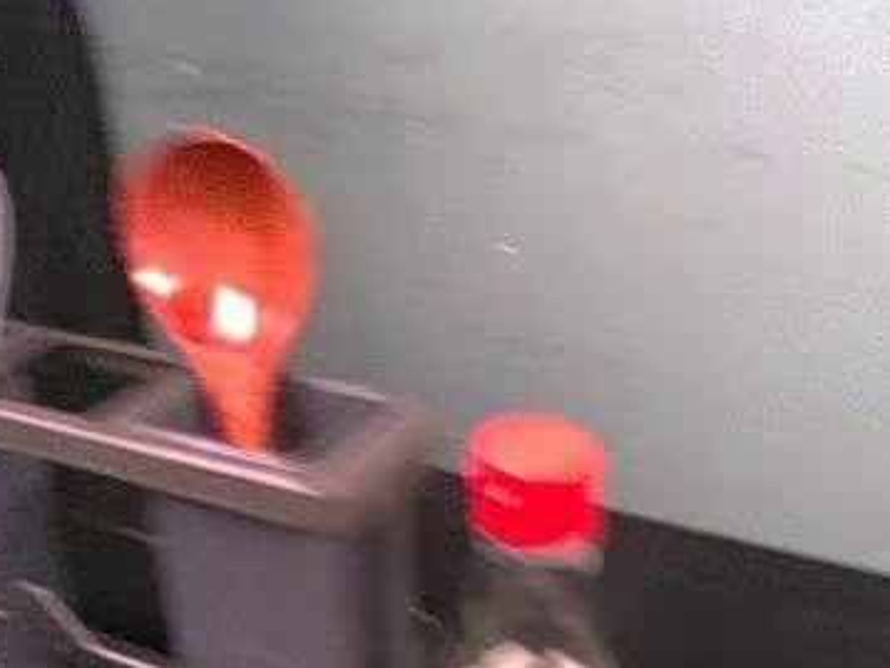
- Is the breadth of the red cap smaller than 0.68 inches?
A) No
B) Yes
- A
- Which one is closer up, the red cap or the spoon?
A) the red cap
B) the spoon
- A
